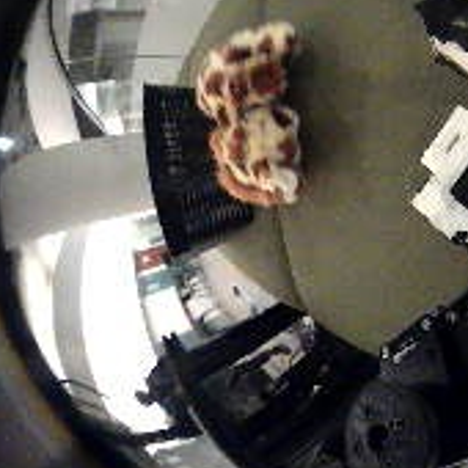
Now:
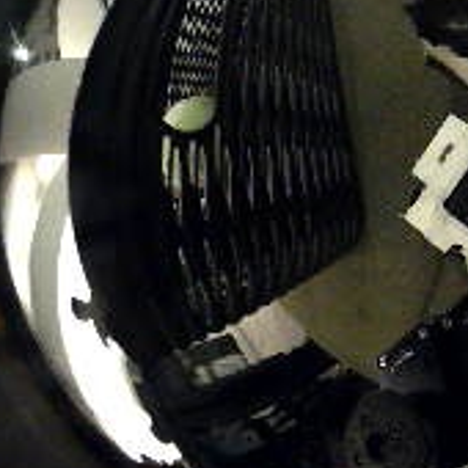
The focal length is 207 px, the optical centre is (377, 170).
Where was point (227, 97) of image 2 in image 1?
[187, 169]
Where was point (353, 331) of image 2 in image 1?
[271, 269]
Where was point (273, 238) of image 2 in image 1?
[208, 207]
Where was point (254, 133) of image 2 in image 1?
[197, 178]
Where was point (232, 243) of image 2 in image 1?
[195, 209]
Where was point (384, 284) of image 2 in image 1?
[266, 231]
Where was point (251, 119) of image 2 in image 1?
[196, 174]
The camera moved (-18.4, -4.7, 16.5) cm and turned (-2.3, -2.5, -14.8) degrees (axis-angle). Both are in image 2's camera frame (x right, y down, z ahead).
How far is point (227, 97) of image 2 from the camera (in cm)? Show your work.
Same point in image 1: (187, 169)
Lens distortion: too large to triangulate
Depth by eye ≈ 6.9 cm
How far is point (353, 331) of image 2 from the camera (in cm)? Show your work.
Same point in image 1: (271, 269)
Lens distortion: too large to triangulate
Depth by eye ≈ 16.8 cm
